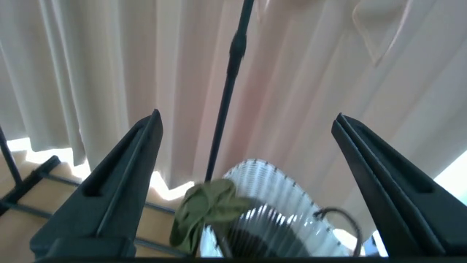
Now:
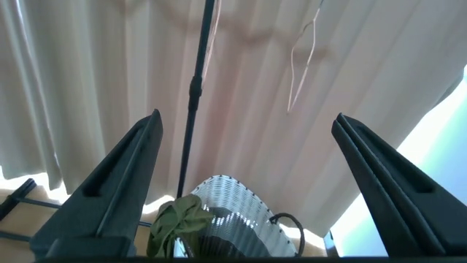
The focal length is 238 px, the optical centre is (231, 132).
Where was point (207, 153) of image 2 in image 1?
[238, 137]
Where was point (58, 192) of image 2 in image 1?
[82, 168]
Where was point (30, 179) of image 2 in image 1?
[54, 156]
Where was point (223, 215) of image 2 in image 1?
[255, 206]
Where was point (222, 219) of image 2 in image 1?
[252, 211]
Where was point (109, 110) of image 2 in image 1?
[136, 83]
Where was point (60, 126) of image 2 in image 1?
[84, 98]
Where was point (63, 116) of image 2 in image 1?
[88, 88]
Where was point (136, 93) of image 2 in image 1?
[165, 64]
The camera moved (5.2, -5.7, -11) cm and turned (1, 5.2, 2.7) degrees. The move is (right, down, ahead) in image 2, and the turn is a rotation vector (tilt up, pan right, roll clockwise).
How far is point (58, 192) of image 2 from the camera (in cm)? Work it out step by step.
Match in image 1: (82, 168)
Lens distortion: small
With the camera's turn undone = (82, 168) rotated by (-1, -5.2, -2.7) degrees = (52, 183)
Disparity in y = 183 - 192 = -9 px, too small to triangulate
Depth ≈ 108.8 cm
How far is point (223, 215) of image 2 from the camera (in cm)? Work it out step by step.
Match in image 1: (255, 206)
Lens distortion: small
With the camera's turn undone = (255, 206) rotated by (-1, -5.2, -2.7) degrees = (237, 209)
Disparity in x = 237 - 223 = 14 px
Pixels from centre = 237 - 231 = 6 px
Depth = (focal length * move right - pixels from centre * move ahead) / disparity = (238 * 5.2 - 6 * (-11)) / 14 = (1237.6 - (-66)) / 14 = 1303.6 / 14 = 93.1 cm
